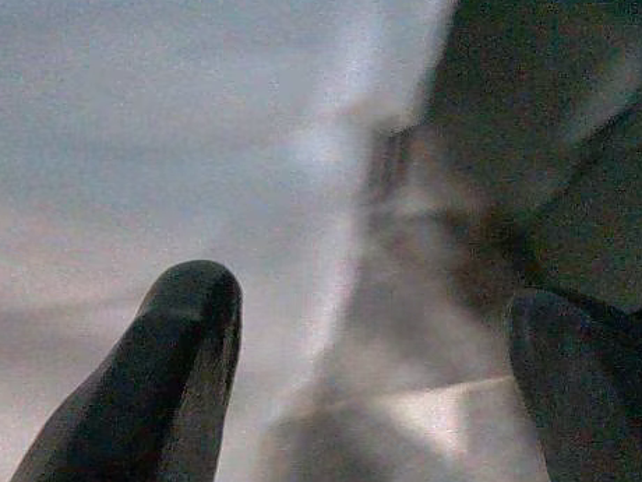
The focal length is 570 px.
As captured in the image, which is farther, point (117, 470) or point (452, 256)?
point (452, 256)

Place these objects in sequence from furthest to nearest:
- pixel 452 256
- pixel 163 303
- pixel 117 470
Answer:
pixel 452 256 > pixel 163 303 > pixel 117 470

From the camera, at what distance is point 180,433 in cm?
6.5

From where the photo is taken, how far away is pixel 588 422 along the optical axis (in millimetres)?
72

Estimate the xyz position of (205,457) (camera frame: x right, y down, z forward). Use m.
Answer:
(-0.016, 0.030, 0.077)

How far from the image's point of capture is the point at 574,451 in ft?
0.252

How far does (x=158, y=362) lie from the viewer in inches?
2.63

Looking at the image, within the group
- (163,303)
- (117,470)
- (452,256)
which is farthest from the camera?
(452,256)

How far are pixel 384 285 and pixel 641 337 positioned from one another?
0.767m

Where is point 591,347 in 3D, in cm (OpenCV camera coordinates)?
(3.6, 1.4, 7.3)

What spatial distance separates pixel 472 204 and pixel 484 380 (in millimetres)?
289

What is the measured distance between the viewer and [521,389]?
0.327 ft

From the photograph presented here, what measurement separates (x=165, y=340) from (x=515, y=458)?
2.480 ft

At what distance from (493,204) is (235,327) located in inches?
32.64

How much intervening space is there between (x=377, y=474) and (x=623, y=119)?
500 millimetres

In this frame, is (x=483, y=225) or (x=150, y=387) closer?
(x=150, y=387)

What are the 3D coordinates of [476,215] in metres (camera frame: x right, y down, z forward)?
(0.250, -0.040, 0.906)

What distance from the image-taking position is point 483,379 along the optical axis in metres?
0.778

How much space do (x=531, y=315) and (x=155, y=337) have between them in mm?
60

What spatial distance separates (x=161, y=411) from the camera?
0.202 feet

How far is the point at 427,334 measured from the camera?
80.5cm

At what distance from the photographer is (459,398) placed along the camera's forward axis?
0.760m

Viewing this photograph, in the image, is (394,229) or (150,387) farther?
(394,229)
